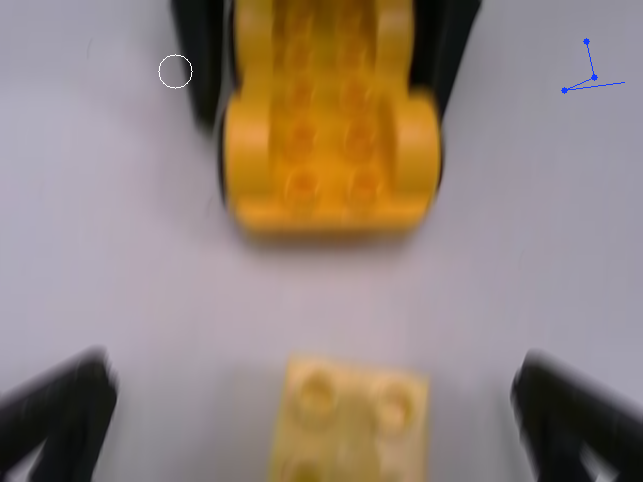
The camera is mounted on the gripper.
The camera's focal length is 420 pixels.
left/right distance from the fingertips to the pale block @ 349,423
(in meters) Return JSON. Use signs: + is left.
{"left_m": -0.008}

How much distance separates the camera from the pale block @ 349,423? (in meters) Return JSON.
{"estimate_m": 0.088}

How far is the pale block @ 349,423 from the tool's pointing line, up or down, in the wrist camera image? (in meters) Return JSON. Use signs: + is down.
{"down_m": 0.003}

